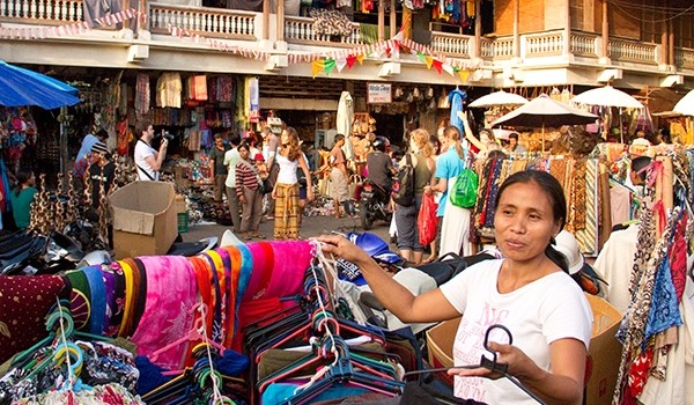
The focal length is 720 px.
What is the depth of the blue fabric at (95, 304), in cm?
233.6
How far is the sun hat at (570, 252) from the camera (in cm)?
471.1
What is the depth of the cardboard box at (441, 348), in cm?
317.4
